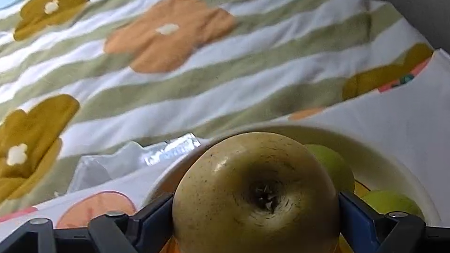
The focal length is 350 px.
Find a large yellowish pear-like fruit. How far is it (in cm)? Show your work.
Position in the image: (256, 205)
Opposite edges: (172, 214), (338, 214)
Size in the image = 338 - 172 = 166 px
True size ≈ 6.0 cm
Distance = focal length · true size / size in the image = 350 · 6.0 / 166 = 12.7 cm
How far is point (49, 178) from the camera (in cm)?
47.8
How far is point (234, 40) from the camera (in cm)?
70.3
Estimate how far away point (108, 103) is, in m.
0.598
